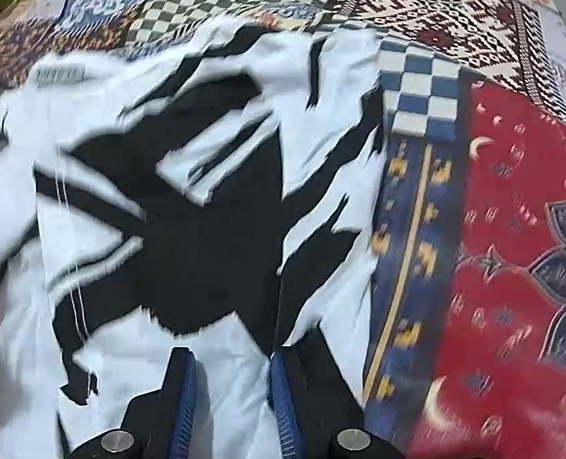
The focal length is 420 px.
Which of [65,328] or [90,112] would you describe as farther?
[90,112]

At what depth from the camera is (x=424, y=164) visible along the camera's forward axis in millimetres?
171

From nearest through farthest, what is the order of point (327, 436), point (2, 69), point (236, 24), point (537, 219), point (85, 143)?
point (327, 436)
point (537, 219)
point (85, 143)
point (236, 24)
point (2, 69)

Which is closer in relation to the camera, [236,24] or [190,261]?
[190,261]

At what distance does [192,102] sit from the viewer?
0.611 ft

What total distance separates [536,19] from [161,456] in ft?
1.76

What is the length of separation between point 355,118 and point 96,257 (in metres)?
0.12

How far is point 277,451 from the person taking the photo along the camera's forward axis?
10.2 centimetres

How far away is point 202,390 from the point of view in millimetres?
112

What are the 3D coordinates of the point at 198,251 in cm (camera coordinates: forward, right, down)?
(14.0, -2.9, 0.7)

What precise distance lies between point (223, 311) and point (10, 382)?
3.41 inches

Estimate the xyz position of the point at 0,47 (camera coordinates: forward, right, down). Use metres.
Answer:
(0.454, -0.390, -0.273)

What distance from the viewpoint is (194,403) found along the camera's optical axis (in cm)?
10.3

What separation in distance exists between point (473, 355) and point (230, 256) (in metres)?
0.09

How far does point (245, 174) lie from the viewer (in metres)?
0.16

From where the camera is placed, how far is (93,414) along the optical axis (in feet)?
0.37

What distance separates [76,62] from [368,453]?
281 mm

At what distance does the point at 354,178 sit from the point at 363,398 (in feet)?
0.25

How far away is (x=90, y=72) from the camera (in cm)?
23.7

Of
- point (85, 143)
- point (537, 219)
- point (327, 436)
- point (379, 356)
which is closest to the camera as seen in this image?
point (327, 436)

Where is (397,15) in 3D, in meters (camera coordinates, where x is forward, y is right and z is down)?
(0.376, 0.122, -0.218)

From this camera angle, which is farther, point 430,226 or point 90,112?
point 90,112

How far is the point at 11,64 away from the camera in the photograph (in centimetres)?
42.6
